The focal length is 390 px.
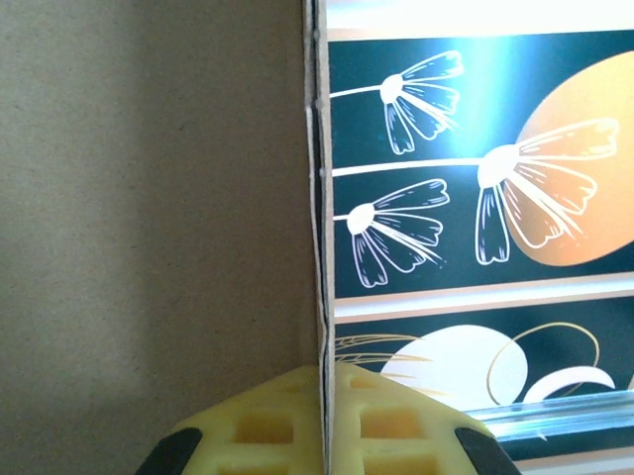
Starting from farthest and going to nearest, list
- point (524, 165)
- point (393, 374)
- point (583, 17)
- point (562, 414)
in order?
point (562, 414), point (393, 374), point (524, 165), point (583, 17)

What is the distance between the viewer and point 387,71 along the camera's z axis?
39.7cm

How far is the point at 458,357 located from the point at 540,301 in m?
0.14

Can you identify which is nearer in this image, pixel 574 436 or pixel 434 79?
pixel 434 79

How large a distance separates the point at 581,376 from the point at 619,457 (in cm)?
17.6

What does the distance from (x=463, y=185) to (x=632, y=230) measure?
258 millimetres

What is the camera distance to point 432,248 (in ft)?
1.65

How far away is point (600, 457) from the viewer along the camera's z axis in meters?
0.68

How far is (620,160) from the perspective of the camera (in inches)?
18.44

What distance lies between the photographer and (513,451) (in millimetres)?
661

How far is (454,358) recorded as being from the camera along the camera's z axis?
0.60m

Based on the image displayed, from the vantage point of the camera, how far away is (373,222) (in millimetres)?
475

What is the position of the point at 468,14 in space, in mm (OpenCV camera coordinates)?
(148, -223, 380)

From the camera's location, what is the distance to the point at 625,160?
469mm

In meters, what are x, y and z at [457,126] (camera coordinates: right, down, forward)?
(0.155, -0.127, 0.430)

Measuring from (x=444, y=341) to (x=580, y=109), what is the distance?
0.35m

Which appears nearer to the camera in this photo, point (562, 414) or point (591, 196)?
point (591, 196)
